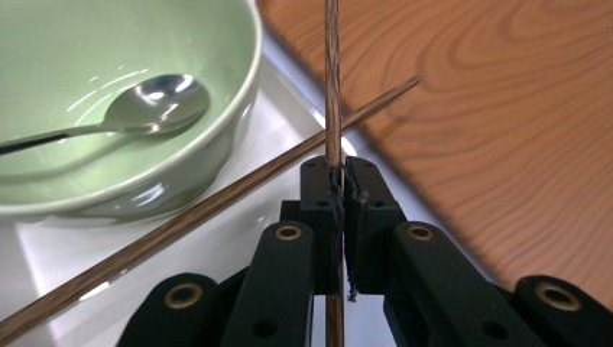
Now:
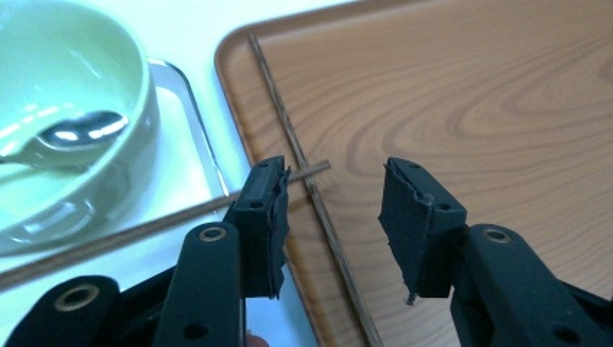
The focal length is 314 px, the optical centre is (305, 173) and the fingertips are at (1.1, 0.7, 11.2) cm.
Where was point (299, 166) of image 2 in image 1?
[378, 95]
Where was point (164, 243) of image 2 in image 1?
[270, 192]
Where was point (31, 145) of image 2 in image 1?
[110, 113]
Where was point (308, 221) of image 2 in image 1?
[407, 142]
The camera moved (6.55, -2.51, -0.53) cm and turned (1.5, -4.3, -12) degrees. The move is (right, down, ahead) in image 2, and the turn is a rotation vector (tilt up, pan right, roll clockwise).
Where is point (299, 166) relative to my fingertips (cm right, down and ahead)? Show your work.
Same point in image 1: (378, 95)
Lens distortion: small
With the camera's turn undone = (378, 95) rotated by (-1.5, 4.3, 12) degrees = (417, 122)
Shift in x = 417 - 299 = 118 px
Pixels from centre = 417 - 305 = 112 px
Depth = (focal length * move right - pixels from centre * move ahead) / shift = (314 * 6.55 - 112 * (-0.53)) / 118 = (2056.7 - (-59.36)) / 118 = 2116.06 / 118 = 17.9 cm
Right of the camera = (x - centre x) * depth / focal length = (299 - 305) * 17.9 / 314 = -0.3 cm
Down from the camera = (y - centre y) * depth / focal length = (166 - 173) * 17.9 / 314 = -0.4 cm
From the fingertips = (right, down, depth) - fingertips = (-0.3, -0.4, 17.9) - (1.1, 0.7, 11.2) = (-1.4, -1.1, 6.7) cm
Between the fingers? no
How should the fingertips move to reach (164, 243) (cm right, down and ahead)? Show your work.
Same point in image 1: (270, 192)
Lens distortion: small
With the camera's turn undone = (270, 192) rotated by (-1.5, 4.3, 12) degrees = (289, 195)
Shift in x = 289 - 164 = 125 px
Pixels from centre = 289 - 305 = -16 px
Depth = (focal length * move right - pixels from centre * move ahead) / shift = (314 * 6.55 - (-16) * (-0.53)) / 125 = (2056.7 - 8.48) / 125 = 2048.22 / 125 = 16.4 cm
Right of the camera = (x - centre x) * depth / focal length = (164 - 305) * 16.4 / 314 = -7.4 cm
Down from the camera = (y - centre y) * depth / focal length = (243 - 173) * 16.4 / 314 = 3.7 cm
From the fingertips = (right, down, depth) - fingertips = (-7.4, 3.7, 16.4) - (1.1, 0.7, 11.2) = (-8.5, 3.0, 5.2) cm
Between the fingers? no
